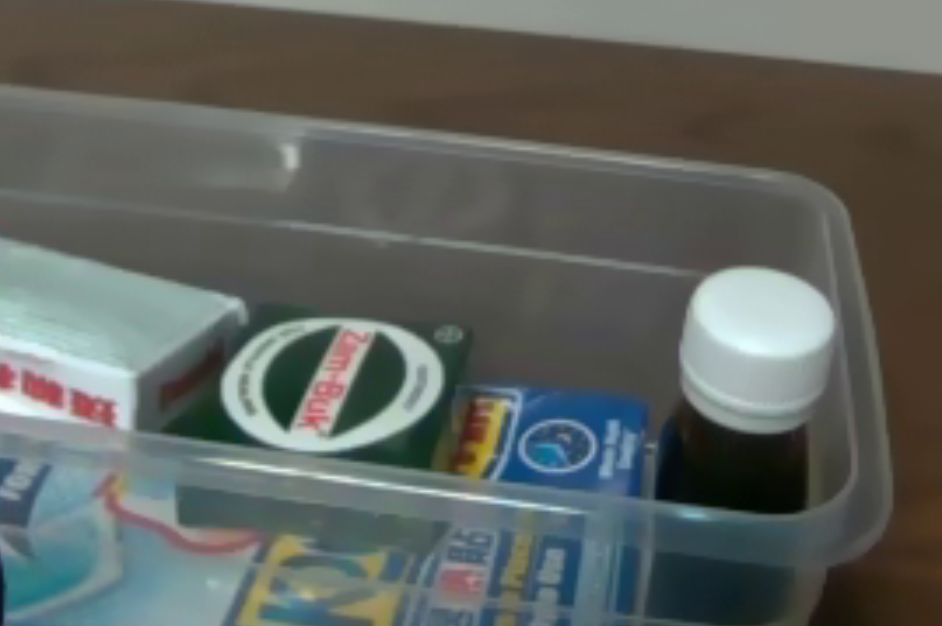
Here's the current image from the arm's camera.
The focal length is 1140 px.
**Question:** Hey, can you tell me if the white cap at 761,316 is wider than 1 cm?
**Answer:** Yep

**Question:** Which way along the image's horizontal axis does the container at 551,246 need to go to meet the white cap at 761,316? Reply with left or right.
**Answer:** Right

